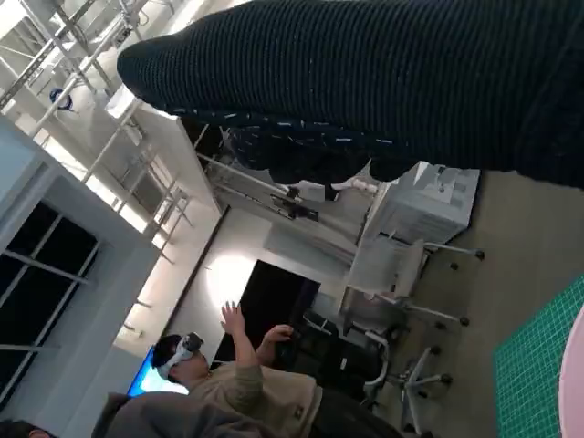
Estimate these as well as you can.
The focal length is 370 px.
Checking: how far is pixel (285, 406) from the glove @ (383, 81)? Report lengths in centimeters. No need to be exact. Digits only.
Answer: 135
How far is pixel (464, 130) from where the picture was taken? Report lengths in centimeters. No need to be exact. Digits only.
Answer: 7
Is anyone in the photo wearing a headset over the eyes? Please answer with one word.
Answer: Yes
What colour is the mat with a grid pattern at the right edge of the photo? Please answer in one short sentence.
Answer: The mat is green.
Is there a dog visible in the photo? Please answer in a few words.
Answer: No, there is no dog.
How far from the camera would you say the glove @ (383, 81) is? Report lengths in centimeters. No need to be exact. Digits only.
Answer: 7
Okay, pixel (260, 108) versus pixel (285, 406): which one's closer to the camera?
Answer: pixel (260, 108)
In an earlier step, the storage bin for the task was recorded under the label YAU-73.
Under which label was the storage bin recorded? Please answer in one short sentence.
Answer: The storage bin was recorded under the label YAU-73.
